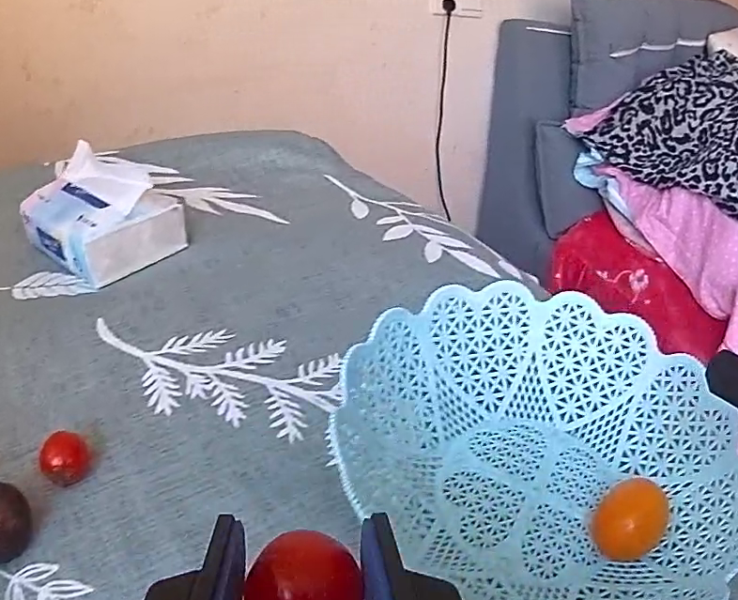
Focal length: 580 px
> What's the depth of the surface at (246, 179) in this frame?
Relative to the camera, the surface at (246, 179) sits at a depth of 575 mm.
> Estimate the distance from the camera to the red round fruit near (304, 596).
From the viewpoint of this photo, the red round fruit near (304, 596) is 101 mm away.
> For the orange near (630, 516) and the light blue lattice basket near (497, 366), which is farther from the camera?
Between the light blue lattice basket near (497, 366) and the orange near (630, 516), the one that lies farther from the camera is the light blue lattice basket.
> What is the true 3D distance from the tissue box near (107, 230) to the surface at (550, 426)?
The straight-line distance between the tissue box near (107, 230) and the surface at (550, 426) is 328 mm.
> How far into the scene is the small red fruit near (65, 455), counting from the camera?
In this image, the depth of the small red fruit near (65, 455) is roughly 247 mm.
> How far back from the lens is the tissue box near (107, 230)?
Along the camera's viewing axis, the tissue box near (107, 230) is 390 mm out.
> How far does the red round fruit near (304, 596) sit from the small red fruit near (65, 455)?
The Euclidean distance from the small red fruit near (65, 455) to the red round fruit near (304, 596) measures 201 mm.
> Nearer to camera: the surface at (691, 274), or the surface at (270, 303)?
Measured from the camera, the closer of the surface at (691, 274) and the surface at (270, 303) is the surface at (270, 303).
